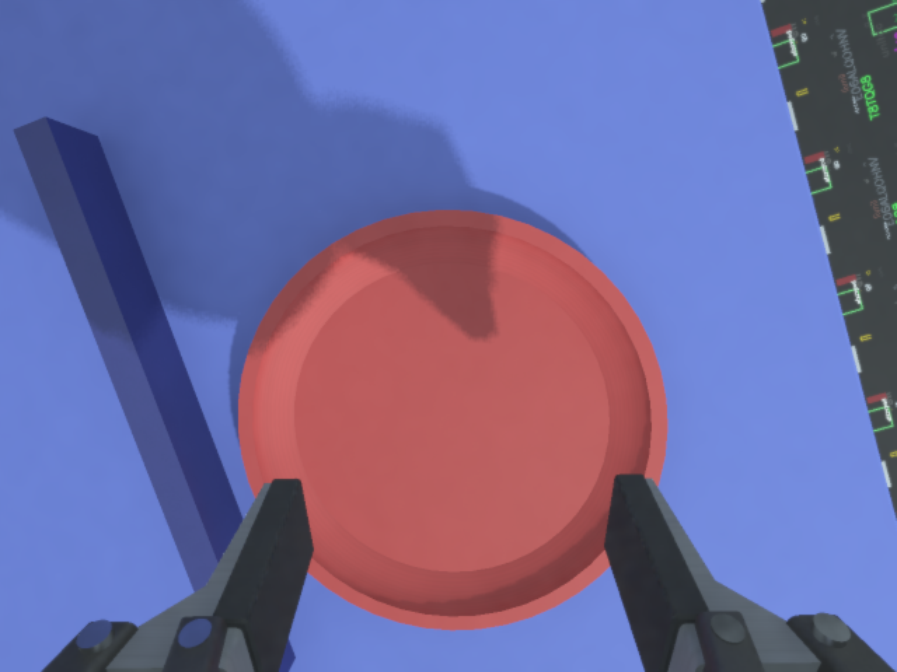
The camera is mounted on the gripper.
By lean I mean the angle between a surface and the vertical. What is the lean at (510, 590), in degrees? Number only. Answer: 54
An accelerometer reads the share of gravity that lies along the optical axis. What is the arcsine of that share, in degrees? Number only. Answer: 83
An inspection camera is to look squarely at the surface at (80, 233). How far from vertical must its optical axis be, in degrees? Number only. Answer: 1
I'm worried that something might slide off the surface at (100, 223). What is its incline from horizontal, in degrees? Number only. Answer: 90
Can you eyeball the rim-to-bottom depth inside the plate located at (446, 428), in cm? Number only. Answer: 0.8
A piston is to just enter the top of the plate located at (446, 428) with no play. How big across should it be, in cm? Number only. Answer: 12.1
